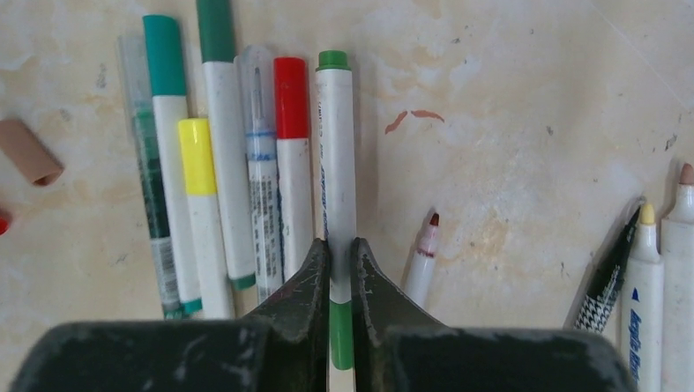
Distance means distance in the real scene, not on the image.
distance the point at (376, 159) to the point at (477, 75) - 0.05 meters
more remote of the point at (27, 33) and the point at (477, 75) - the point at (27, 33)
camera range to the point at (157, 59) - 0.15 meters
